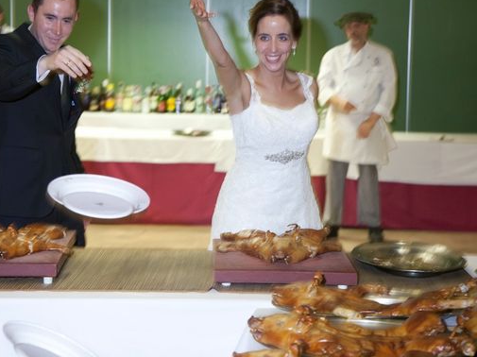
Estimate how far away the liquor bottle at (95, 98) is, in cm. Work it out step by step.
Opposite edges: (96, 85), (94, 111)
Physical span ≈ 21.5 cm
Span in pixels = √((96 − 94)² + (111 − 85)²) = 26 px
Focal length ≈ 800 px
Distance from the camera = focal length × physical span ÷ span in pixels = 800 × 21.5 ÷ 26 = 661.5 cm
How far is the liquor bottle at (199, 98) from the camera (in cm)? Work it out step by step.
Opposite edges: (199, 79), (199, 113)
Physical span ≈ 27.9 cm
Span in pixels = 113 − 79 = 34 px
Distance from the camera = focal length × physical span ÷ span in pixels = 800 × 27.9 ÷ 34 = 656.5 cm
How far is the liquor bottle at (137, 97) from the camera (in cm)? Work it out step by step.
Opposite edges: (137, 85), (136, 112)
Physical span ≈ 22.3 cm
Span in pixels = √((137 − 136)² + (112 − 85)²) = 27 px
Distance from the camera = focal length × physical span ÷ span in pixels = 800 × 22.3 ÷ 27 = 660.7 cm
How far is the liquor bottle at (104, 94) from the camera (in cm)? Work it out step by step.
Opposite edges: (106, 78), (100, 108)
Physical span ≈ 26.1 cm
Span in pixels = √((106 − 100)² + (108 − 78)²) = 31 px
Distance from the camera = focal length × physical span ÷ span in pixels = 800 × 26.1 ÷ 31 = 673.5 cm
